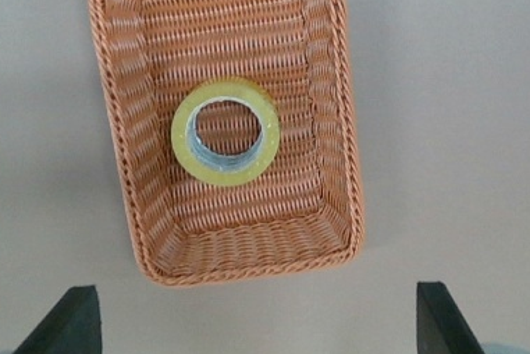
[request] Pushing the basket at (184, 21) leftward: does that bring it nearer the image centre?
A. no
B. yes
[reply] A
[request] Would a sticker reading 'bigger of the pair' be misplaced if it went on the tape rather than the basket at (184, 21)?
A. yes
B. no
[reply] A
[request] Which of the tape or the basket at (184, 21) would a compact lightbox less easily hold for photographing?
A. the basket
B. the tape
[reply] A
